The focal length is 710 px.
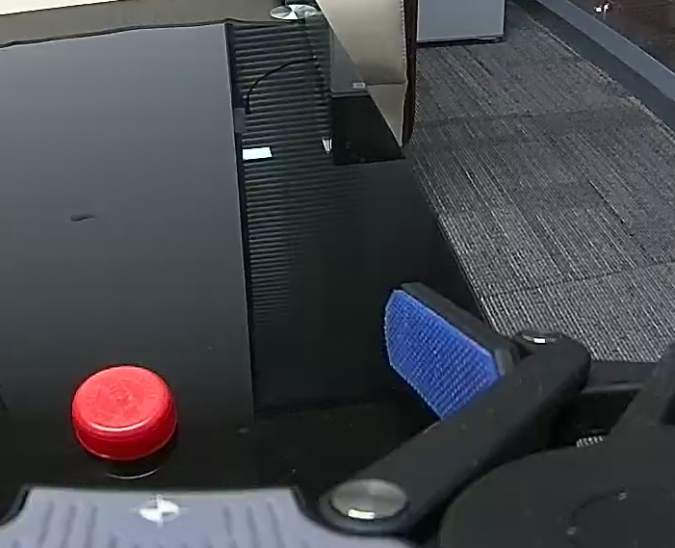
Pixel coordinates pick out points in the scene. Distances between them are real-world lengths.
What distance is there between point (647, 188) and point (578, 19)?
65.3 centimetres

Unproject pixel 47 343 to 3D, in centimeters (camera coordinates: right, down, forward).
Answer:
(-11.0, 3.0, 26.3)

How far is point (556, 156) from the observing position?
132.8 cm

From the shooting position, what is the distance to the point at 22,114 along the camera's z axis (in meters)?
0.427

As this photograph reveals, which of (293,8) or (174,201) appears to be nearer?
(174,201)

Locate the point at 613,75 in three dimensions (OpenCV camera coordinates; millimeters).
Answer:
(683, -431, 1592)

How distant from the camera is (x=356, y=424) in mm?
238

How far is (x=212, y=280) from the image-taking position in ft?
0.972

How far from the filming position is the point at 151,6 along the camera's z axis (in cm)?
60.7

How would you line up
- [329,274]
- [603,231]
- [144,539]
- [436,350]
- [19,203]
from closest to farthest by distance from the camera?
[144,539] < [436,350] < [329,274] < [19,203] < [603,231]

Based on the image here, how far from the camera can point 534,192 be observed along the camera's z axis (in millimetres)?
1242

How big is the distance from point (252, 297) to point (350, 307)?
3.9 cm

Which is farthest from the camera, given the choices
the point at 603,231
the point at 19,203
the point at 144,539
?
the point at 603,231

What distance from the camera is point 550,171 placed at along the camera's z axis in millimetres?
1291

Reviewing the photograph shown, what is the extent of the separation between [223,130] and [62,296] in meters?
0.158

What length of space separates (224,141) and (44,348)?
17.7 centimetres

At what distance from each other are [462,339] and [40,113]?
391 mm

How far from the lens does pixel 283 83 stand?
457 millimetres

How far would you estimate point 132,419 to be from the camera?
0.217 m

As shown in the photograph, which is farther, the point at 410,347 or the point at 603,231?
the point at 603,231

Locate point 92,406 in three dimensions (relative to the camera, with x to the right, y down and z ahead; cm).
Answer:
(-7.6, 4.5, 21.9)

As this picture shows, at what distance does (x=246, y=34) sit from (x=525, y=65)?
4.274ft

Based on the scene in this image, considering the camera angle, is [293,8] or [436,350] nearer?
[436,350]
